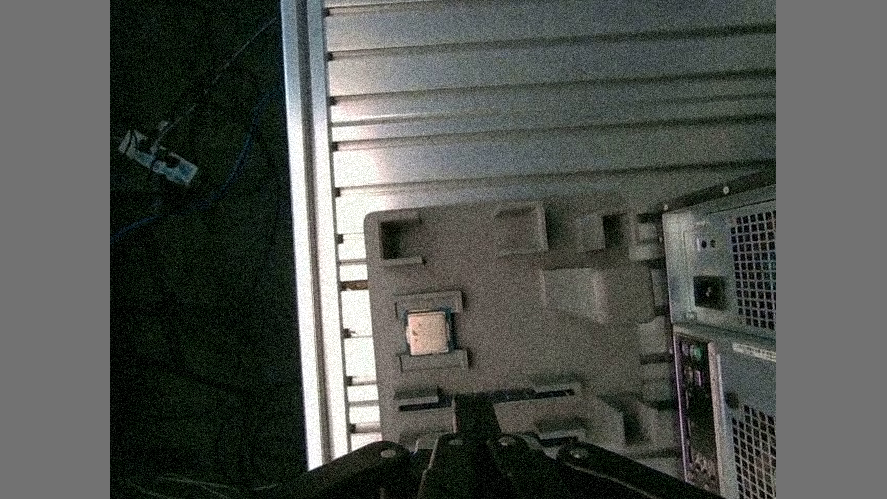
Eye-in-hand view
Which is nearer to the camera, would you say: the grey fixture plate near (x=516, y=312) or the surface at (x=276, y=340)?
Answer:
the grey fixture plate near (x=516, y=312)
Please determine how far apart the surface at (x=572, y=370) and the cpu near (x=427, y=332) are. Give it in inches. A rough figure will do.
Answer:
approximately 5 in
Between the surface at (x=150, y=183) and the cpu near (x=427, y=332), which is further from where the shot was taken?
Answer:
the surface at (x=150, y=183)
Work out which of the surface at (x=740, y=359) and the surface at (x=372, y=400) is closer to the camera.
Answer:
the surface at (x=740, y=359)
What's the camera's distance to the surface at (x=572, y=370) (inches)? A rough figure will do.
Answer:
approximately 13 in
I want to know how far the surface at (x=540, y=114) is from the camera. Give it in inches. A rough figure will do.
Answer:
approximately 14 in
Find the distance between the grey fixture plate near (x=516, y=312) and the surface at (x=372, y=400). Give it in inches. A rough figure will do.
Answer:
approximately 6 in
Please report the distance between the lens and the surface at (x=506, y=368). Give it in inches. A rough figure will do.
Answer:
approximately 13 in
